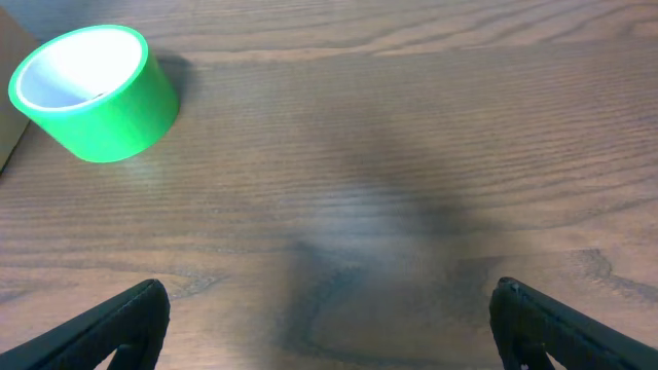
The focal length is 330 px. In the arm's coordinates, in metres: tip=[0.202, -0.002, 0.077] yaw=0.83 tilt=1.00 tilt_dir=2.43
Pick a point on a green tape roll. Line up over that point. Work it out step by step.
Green tape roll: pixel (89, 85)
Going straight down, the gripper lands at: (335, 345)
Error right in the image ≈ -0.194 m
Error up in the image ≈ 0.187 m
Image right, in the arm's axes = (cos(yaw), sin(yaw)) = (cos(0.83), sin(0.83)) = (0.675, 0.738)
Image up, in the arm's axes = (-sin(yaw), cos(yaw)) = (-0.738, 0.675)
Move = error right × image right + error up × image up = -0.194 × (0.675, 0.738) + 0.187 × (-0.738, 0.675) = (-0.269, -0.017) m
Goal = tip + move = (0.202, -0.002) + (-0.269, -0.017) = (-0.067, -0.019) m
Distance to move = √((-0.269)² + (-0.017)²) = 0.270 m
Lined up already (within 0.02 m)? 0.270 ≥ 0.02, so no
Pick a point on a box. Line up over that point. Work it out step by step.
Box: pixel (16, 41)
Going straight down, the gripper lands at: (335, 345)
Error right in the image ≈ -0.245 m
Error up in the image ≈ 0.210 m
Image right, in the arm's axes = (cos(yaw), sin(yaw)) = (cos(0.83), sin(0.83)) = (0.675, 0.738)
Image up, in the arm's axes = (-sin(yaw), cos(yaw)) = (-0.738, 0.675)
Move = error right × image right + error up × image up = -0.245 × (0.675, 0.738) + 0.210 × (-0.738, 0.675) = (-0.320, -0.039) m
Goal = tip + move = (0.202, -0.002) + (-0.320, -0.039) = (-0.118, -0.041) m
Distance to move = √((-0.320)² + (-0.039)²) = 0.322 m
Lined up already (within 0.02 m)? 0.322 ≥ 0.02, so no
